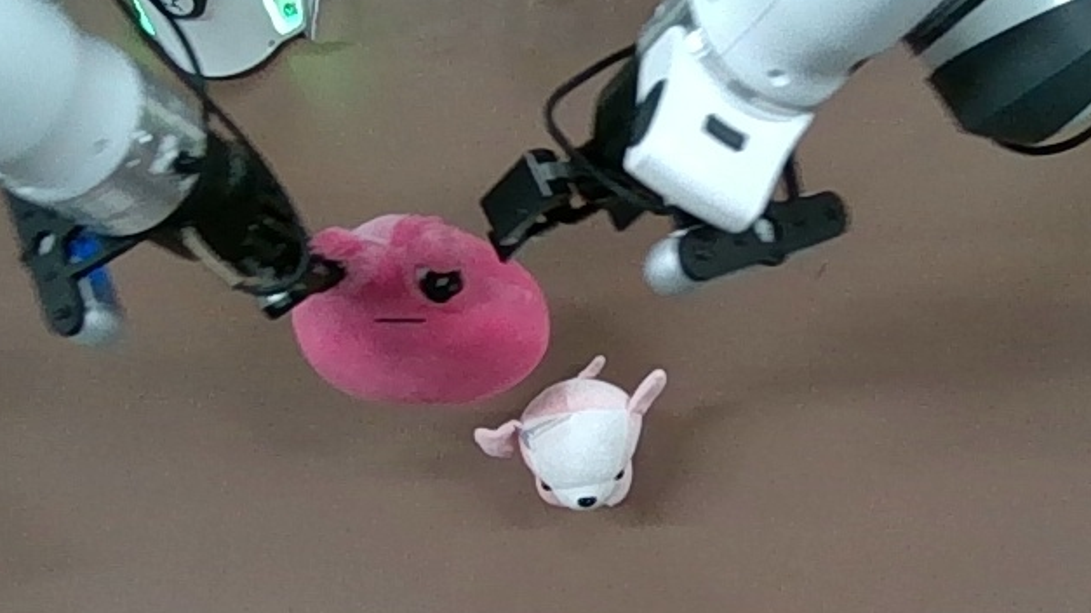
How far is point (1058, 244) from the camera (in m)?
1.198
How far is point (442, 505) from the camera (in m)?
1.118
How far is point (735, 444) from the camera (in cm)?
113.1
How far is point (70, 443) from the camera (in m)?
1.147
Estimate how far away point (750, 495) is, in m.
1.111
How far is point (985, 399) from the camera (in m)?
1.145
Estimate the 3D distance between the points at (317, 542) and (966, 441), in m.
0.638
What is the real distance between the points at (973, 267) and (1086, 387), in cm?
17.3
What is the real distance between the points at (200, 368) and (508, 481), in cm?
34.2
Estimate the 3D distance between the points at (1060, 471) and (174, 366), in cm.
89.6
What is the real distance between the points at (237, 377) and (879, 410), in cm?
65.1
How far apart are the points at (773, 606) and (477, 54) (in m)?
0.707
